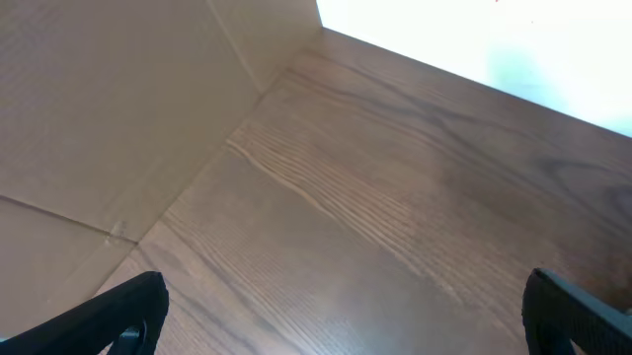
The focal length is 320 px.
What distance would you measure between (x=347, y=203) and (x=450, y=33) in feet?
1.119

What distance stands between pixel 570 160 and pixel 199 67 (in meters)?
0.615

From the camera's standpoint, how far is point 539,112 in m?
0.536

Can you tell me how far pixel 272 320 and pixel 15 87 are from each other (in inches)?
17.62

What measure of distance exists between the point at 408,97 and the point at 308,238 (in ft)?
1.063

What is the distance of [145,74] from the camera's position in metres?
0.472

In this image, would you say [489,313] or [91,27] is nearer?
[91,27]

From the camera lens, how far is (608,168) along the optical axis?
47.6 centimetres

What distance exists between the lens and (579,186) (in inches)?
18.73

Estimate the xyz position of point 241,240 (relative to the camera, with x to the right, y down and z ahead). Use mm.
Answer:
(-136, 110, 567)

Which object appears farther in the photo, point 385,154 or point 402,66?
point 402,66

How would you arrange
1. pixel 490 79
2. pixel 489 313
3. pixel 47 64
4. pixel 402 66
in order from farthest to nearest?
1. pixel 402 66
2. pixel 490 79
3. pixel 489 313
4. pixel 47 64

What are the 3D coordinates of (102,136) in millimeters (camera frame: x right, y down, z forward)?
(-316, -61, 465)

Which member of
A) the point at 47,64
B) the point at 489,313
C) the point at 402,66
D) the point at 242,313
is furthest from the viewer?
the point at 402,66

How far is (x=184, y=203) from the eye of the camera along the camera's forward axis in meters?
0.627

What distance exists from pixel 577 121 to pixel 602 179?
0.104 m

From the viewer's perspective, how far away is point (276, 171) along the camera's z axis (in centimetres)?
60.9

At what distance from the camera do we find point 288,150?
2.041 feet

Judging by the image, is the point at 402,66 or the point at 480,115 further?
the point at 402,66

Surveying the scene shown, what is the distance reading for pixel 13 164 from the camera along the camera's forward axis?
15.52 inches

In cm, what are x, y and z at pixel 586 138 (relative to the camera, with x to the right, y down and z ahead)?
(42.4, -6.3, 50.2)

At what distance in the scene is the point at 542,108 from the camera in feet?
1.765

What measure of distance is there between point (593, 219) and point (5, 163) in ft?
2.569
